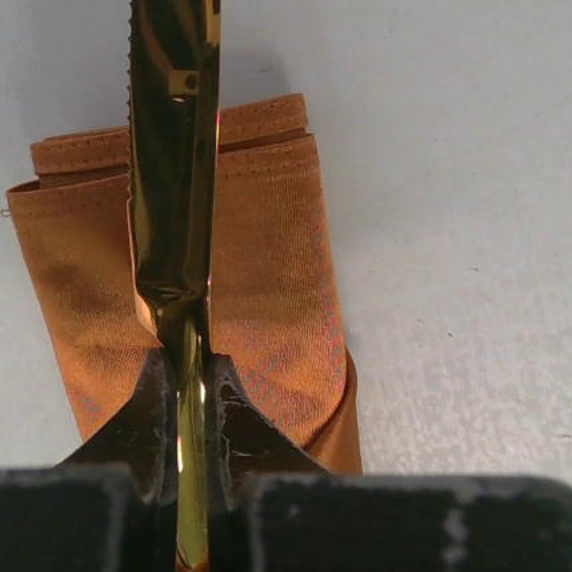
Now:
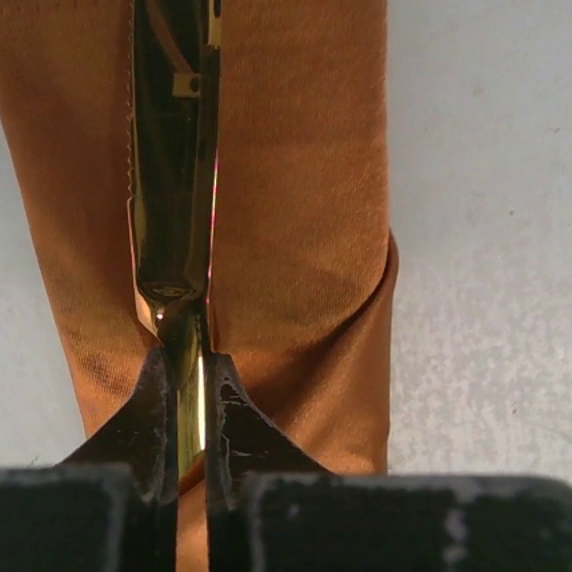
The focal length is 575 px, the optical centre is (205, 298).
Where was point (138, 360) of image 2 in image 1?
hidden
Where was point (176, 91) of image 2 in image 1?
moved
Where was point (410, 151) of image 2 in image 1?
[358, 288]
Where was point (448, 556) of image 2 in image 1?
on the gripper
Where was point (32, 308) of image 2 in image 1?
[61, 418]
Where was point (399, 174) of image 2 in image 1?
[352, 306]
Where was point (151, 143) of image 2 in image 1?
moved
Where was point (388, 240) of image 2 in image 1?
[349, 359]
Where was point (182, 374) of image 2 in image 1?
on the gripper
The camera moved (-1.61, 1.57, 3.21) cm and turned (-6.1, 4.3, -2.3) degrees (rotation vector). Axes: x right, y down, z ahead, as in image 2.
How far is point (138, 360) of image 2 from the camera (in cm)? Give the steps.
In image 1: hidden, so can't triangulate
Estimated depth ≈ 16.2 cm
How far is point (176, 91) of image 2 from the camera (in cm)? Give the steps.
In image 1: it moved, so can't triangulate
Estimated depth ≈ 11.8 cm
